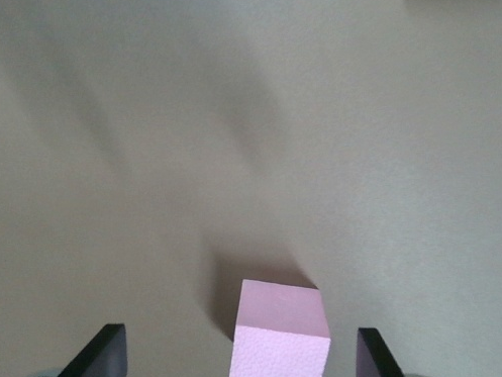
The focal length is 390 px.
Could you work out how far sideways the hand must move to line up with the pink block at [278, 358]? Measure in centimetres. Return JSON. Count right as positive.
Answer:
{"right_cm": 1.7}
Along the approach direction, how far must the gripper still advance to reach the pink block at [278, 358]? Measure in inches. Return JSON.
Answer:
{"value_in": 3.1}
